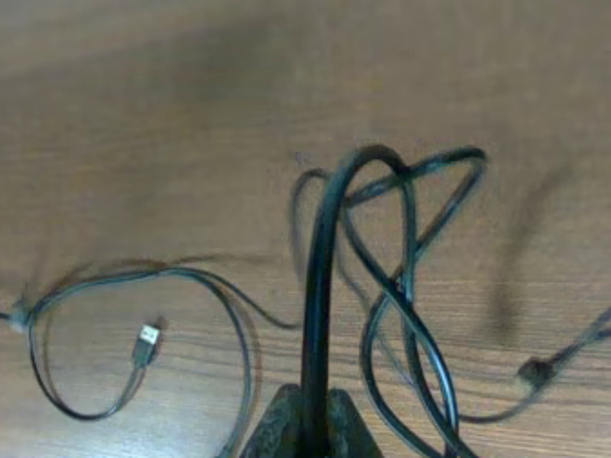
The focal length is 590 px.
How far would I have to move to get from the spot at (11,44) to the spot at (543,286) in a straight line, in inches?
20.8in.

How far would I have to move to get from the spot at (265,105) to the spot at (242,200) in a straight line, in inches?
2.8in.

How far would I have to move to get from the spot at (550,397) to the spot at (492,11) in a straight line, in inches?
9.3in.

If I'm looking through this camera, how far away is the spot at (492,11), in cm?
36.5cm.

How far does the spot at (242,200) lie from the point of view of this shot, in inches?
17.3in.

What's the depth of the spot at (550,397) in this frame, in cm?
33.6cm.

